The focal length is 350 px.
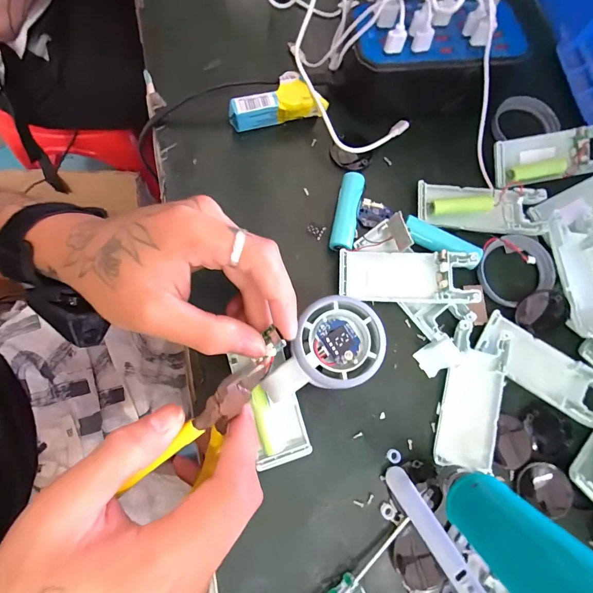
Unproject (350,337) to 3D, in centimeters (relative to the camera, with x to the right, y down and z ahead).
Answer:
(3.5, 2.7, 22.7)

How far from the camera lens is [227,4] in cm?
35.7

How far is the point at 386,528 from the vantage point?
0.241 meters

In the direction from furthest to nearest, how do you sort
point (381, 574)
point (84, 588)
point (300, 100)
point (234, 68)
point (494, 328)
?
point (234, 68) → point (300, 100) → point (494, 328) → point (381, 574) → point (84, 588)

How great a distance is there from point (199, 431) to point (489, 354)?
211 millimetres

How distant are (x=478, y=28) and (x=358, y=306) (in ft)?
0.784

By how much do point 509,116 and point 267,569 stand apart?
42.7cm

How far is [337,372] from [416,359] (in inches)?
3.39

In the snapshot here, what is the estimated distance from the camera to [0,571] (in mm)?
158

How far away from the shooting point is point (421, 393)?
0.885ft

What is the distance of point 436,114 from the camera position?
1.078ft

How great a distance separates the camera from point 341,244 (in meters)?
0.279

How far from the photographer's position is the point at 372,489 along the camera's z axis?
248 mm

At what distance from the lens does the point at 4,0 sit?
34.4cm

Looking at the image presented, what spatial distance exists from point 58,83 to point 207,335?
60.8 cm

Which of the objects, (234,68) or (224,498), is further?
(234,68)

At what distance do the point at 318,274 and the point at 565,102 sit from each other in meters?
0.315

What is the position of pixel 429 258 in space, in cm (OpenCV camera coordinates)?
(10.4, -3.0, 27.9)

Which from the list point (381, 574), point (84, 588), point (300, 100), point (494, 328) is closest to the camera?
point (84, 588)

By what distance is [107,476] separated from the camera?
0.163 m

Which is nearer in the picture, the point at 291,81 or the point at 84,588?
the point at 84,588

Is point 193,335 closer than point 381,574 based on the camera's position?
Yes

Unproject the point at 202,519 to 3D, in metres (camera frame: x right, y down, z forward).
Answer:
(-0.043, 0.100, 0.160)
